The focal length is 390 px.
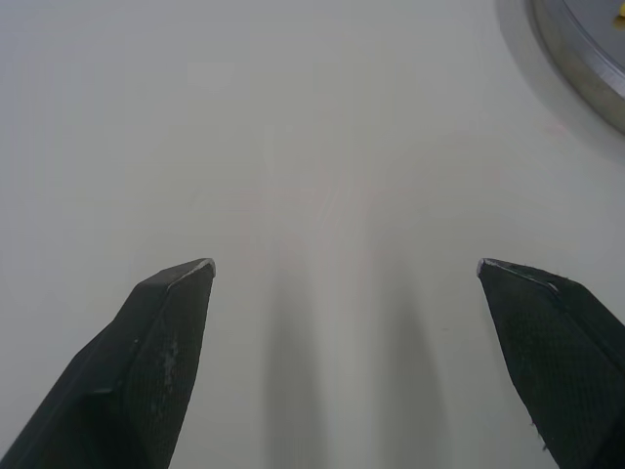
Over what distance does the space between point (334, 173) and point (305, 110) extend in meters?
0.037

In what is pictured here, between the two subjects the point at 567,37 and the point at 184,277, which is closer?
the point at 184,277

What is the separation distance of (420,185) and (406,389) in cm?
7.5

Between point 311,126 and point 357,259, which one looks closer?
point 357,259

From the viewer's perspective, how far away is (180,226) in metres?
0.160

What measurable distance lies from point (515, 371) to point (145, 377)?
0.243 feet

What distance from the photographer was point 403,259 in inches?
5.55

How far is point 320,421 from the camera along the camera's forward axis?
12.5 cm

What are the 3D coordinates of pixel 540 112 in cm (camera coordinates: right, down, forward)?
(9.1, -4.9, 15.5)

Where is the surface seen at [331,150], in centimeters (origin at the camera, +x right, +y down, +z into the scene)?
(0.7, -3.5, 16.4)

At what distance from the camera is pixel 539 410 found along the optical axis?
0.242 ft

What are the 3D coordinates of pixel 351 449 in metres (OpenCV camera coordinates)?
(0.012, 0.068, 0.121)

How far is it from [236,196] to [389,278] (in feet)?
0.233

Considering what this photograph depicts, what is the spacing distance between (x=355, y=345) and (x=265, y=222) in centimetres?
5.9

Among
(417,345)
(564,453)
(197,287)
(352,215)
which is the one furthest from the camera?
(352,215)

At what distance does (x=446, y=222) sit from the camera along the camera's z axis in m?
0.143

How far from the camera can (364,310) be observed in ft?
0.447

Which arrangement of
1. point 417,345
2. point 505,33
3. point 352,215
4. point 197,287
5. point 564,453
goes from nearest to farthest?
point 564,453, point 197,287, point 417,345, point 352,215, point 505,33

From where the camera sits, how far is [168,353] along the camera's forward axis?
69mm

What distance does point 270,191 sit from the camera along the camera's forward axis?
0.161 metres

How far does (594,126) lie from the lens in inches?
5.87

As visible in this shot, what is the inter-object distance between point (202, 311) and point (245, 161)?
0.300 ft

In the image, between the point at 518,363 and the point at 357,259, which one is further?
the point at 357,259
